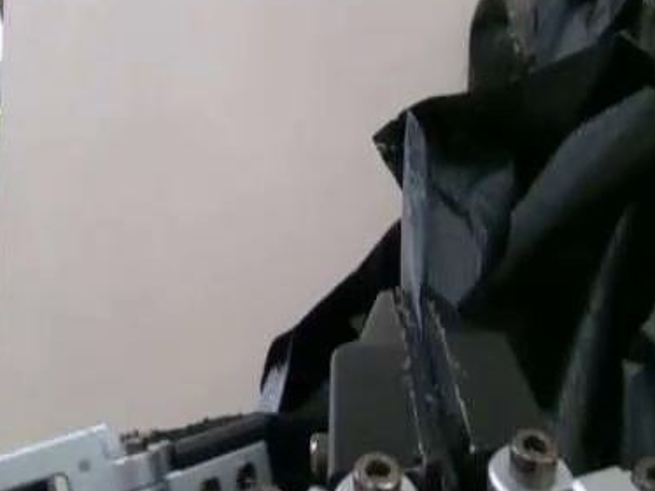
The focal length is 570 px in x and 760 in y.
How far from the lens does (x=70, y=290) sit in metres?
0.511

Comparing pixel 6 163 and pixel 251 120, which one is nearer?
pixel 251 120

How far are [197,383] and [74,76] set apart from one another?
25.3cm

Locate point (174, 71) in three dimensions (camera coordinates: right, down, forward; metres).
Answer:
(-0.121, -0.102, 0.464)

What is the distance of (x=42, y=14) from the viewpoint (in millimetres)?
563

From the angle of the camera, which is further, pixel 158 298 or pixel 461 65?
pixel 158 298

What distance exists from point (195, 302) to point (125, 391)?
9.3 cm

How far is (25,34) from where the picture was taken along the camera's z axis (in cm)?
57.6

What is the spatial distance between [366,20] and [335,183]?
8.0cm

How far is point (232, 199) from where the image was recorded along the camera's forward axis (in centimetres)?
42.2

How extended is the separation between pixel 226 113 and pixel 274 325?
0.126m

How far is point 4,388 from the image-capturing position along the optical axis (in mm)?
557

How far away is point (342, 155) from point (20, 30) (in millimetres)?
389

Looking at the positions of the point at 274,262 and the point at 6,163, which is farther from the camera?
the point at 6,163

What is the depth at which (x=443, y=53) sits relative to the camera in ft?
1.139

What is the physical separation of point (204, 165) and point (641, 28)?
299mm

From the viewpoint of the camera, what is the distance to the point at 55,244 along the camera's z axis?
52.8 cm

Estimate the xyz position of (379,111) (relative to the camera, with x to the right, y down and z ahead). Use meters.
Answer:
(0.033, -0.063, 0.366)

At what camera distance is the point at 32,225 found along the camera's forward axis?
54.8 centimetres

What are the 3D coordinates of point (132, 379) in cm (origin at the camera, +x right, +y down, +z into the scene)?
(-15.9, 8.2, 46.2)

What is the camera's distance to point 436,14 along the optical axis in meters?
0.352
